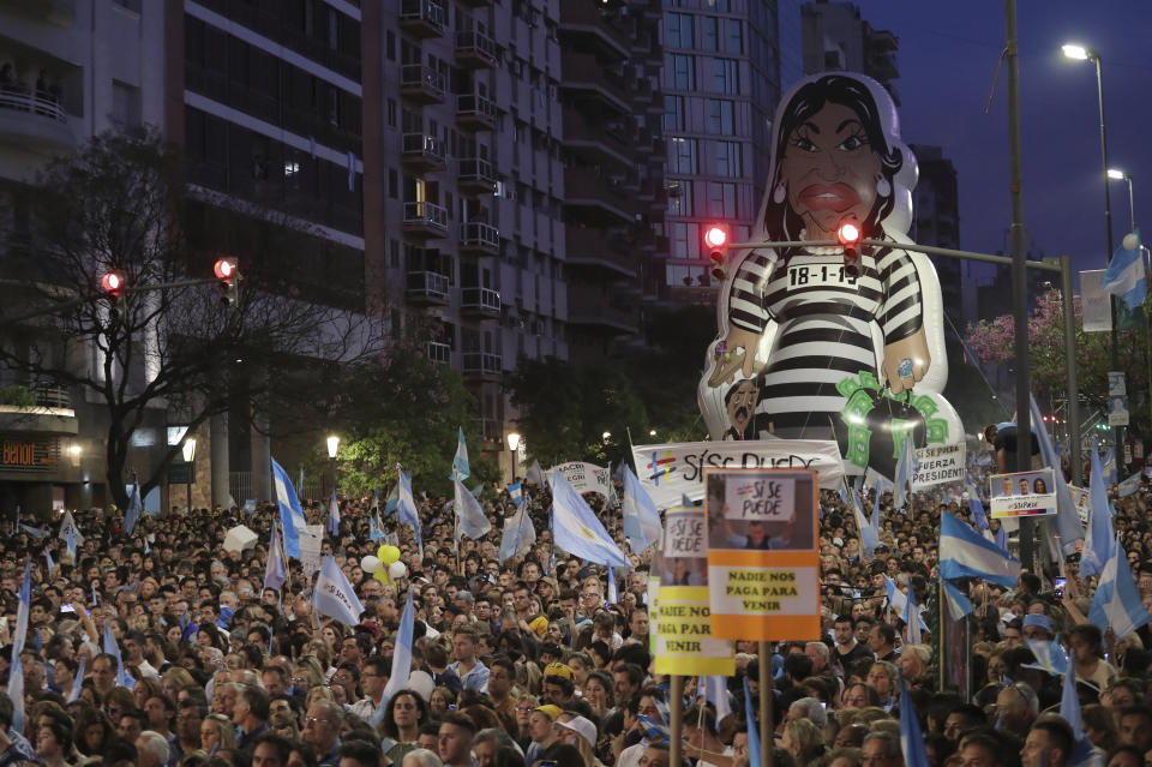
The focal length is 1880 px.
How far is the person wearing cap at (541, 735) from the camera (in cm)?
1008.6
